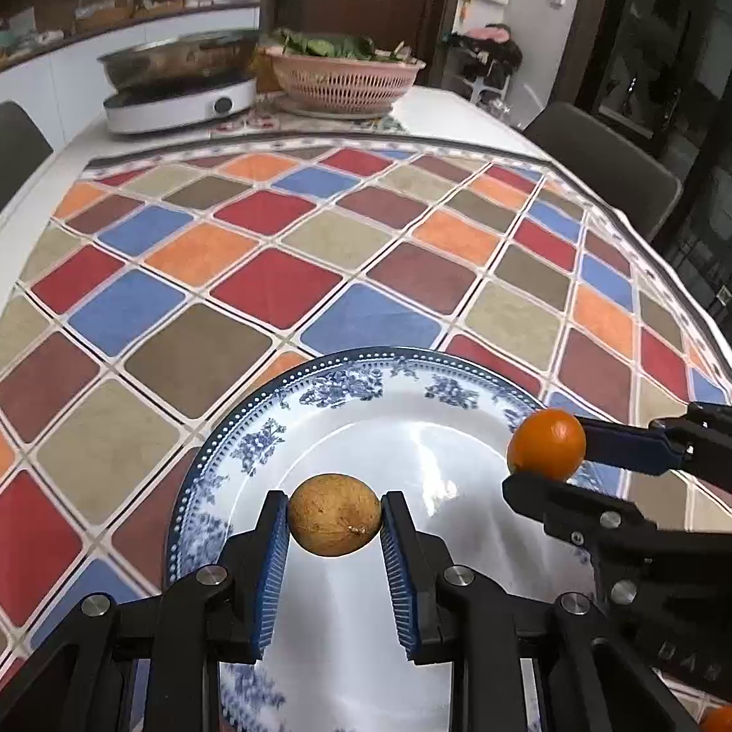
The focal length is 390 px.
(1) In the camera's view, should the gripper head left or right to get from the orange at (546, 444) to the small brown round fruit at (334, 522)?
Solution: left
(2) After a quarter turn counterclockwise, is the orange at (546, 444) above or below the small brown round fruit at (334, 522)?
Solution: above
